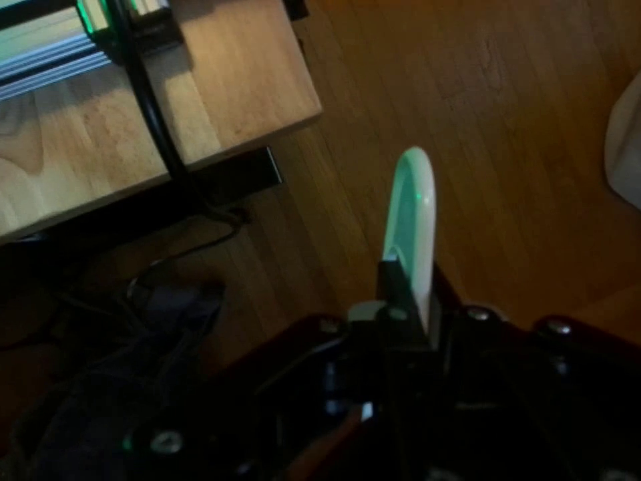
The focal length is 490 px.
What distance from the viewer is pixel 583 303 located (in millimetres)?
1055

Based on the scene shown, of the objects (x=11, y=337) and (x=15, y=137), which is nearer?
(x=15, y=137)

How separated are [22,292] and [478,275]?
0.90 m

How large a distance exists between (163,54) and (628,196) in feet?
3.50

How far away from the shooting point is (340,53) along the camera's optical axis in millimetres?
975

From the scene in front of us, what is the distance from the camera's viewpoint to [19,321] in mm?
929

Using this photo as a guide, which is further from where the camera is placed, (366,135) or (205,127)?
(366,135)

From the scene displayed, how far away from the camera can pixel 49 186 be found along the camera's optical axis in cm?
25.8

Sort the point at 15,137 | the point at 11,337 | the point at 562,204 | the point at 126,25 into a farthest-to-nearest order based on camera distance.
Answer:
1. the point at 562,204
2. the point at 11,337
3. the point at 15,137
4. the point at 126,25

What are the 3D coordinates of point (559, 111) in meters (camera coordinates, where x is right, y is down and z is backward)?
(0.499, -0.269, -1.029)

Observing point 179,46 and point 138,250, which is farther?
point 138,250

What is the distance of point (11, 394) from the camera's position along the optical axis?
936mm

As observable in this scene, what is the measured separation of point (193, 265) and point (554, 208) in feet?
2.48

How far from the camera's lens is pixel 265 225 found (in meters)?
0.98

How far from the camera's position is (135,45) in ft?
0.77

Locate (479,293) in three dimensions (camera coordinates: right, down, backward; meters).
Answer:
(0.333, 0.111, -1.026)

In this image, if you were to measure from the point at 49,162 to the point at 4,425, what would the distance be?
916mm

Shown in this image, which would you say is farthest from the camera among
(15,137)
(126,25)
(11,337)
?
(11,337)

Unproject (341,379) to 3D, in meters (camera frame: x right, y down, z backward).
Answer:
(0.005, 0.034, -0.121)

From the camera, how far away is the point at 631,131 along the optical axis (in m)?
0.96

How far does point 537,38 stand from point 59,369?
3.830 feet

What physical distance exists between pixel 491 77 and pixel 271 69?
866 millimetres

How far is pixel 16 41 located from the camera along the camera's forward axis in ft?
0.71
